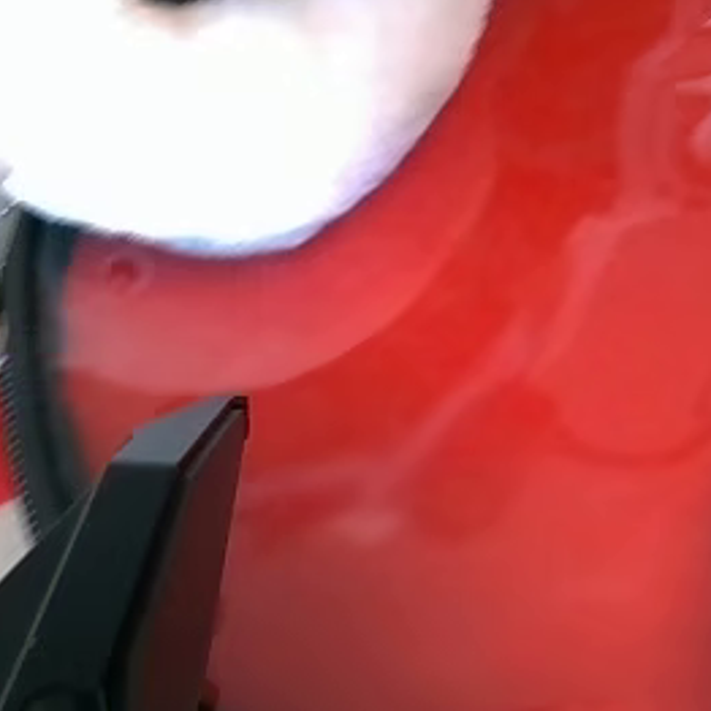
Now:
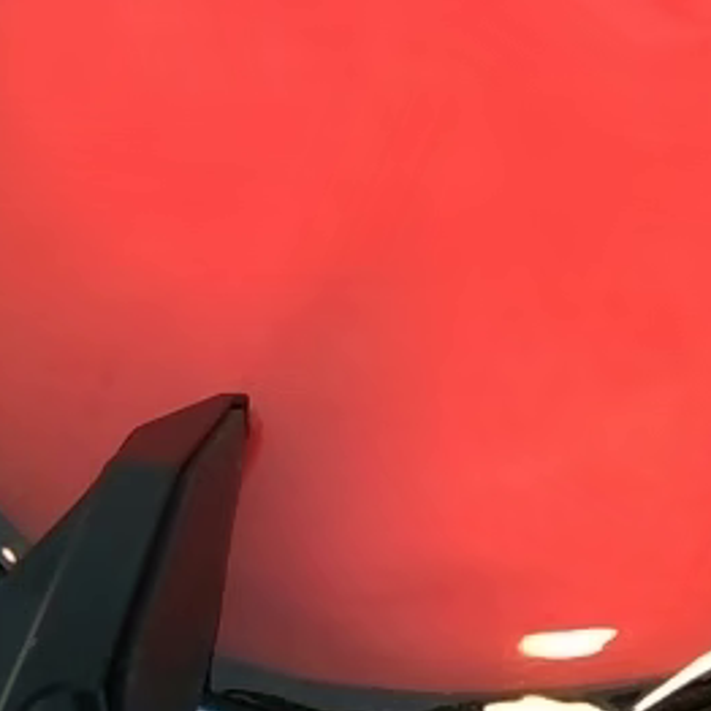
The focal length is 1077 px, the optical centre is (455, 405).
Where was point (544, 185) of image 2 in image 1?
[608, 347]
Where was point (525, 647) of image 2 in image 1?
out of view
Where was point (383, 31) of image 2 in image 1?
[464, 228]
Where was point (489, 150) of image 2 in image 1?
[560, 321]
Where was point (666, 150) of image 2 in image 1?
[708, 309]
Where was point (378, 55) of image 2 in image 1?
[462, 249]
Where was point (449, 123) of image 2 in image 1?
[524, 301]
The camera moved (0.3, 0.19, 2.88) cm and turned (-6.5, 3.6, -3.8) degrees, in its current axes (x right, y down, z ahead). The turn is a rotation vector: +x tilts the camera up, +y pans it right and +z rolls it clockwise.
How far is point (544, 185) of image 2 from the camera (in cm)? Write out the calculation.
In image 1: (608, 347)
Lens distortion: small
With the camera's turn undone = (608, 347) rotated by (6.5, -3.6, 3.8) degrees = (548, 232)
Disparity in y = 232 - 185 = 47 px
Pixels from centre = 232 - 405 = -173 px
Depth = (focal length × move down - pixels from centre × move ahead) / disparity = (1077 × 0.19 - (-173) × 2.88) / 47 = (204.63 - (-498.24)) / 47 = 702.87 / 47 = 15.0 cm
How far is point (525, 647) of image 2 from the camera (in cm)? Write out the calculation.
In image 1: out of view, so can't triangulate
Depth by eye ≈ 12.5 cm
